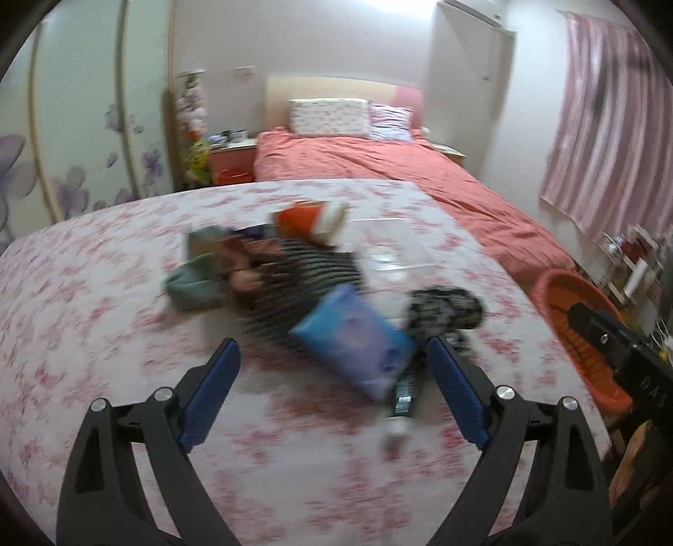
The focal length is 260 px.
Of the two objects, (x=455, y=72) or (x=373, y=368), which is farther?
(x=455, y=72)

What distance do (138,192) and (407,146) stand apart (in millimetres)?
2043

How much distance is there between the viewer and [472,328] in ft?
0.59

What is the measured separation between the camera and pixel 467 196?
1.20 meters

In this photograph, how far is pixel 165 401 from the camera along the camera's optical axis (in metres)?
0.06

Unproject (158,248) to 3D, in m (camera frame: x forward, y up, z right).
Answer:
(0.277, 0.035, -0.229)

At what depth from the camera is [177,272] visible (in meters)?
0.21

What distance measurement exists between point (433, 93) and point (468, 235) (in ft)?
8.41

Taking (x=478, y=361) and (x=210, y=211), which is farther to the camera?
(x=210, y=211)

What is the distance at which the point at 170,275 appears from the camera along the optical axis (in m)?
0.20

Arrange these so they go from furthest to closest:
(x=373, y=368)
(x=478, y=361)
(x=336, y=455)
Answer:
(x=478, y=361), (x=373, y=368), (x=336, y=455)

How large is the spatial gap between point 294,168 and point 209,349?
125.3 centimetres

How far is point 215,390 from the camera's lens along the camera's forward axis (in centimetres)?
8.0

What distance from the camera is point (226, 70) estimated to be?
151.8 centimetres

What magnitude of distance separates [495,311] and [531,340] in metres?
0.06

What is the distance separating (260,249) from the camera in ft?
0.71

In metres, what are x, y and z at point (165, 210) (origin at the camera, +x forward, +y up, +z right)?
(0.356, 0.108, -0.286)

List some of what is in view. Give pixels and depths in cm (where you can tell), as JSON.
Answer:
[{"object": "striped cloth", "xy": [295, 277], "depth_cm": 20.5}, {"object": "floral table", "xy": [105, 328]}, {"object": "red-and-white cup", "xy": [311, 219], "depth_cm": 27.5}, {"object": "dark floral cloth", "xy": [446, 307], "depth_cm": 17.1}, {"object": "blue plastic pack", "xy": [358, 336], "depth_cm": 16.6}]
